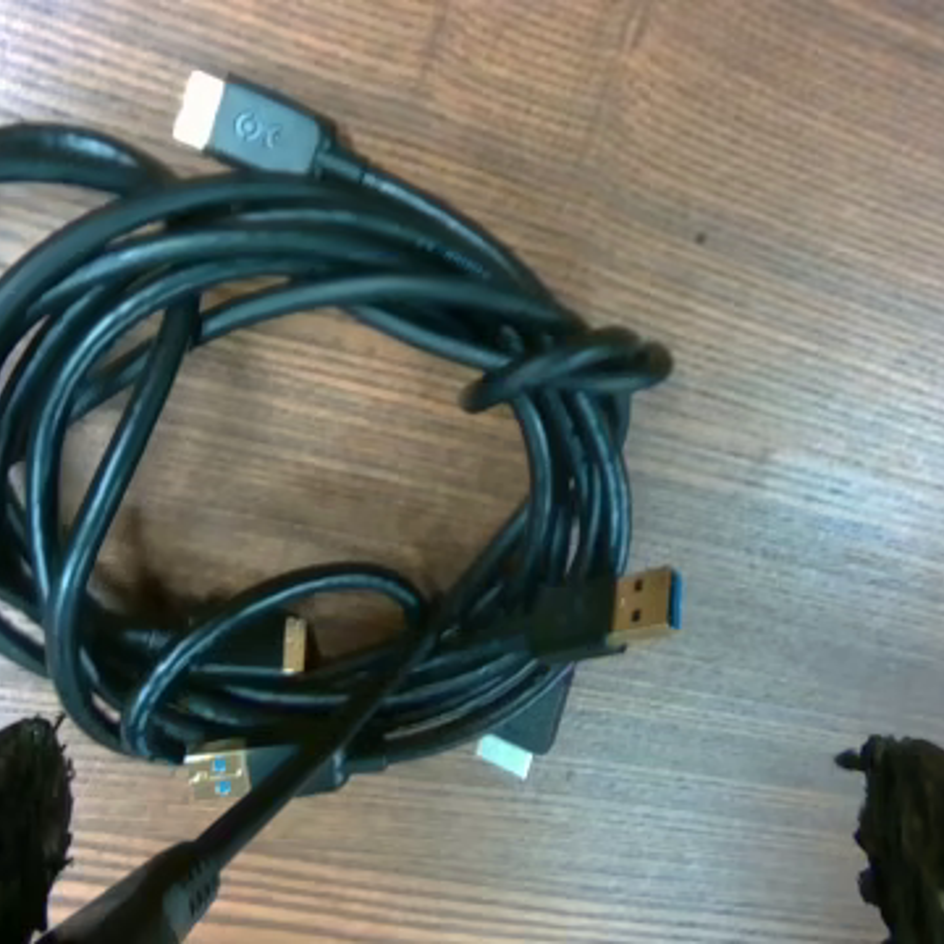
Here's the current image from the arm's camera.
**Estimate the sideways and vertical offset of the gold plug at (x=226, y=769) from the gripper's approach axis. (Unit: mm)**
It's 53 mm left and 61 mm down in the gripper's frame.

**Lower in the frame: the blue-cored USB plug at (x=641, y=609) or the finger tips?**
In the frame, the finger tips appear lower than the blue-cored USB plug at (x=641, y=609).

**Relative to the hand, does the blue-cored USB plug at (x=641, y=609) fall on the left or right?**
Should be right.

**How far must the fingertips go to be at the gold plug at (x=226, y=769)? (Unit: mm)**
About 101 mm straight-line.

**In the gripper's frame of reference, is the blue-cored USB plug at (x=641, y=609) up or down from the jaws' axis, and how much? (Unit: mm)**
You'd move 21 mm down.

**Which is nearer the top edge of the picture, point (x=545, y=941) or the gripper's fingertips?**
The gripper's fingertips are nearer the top of the picture than point (x=545, y=941).

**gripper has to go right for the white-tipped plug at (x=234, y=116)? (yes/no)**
No.

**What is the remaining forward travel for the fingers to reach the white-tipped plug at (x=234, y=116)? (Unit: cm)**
9.8 cm ahead.

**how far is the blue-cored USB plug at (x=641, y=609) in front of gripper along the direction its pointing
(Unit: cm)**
6.2 cm ahead.

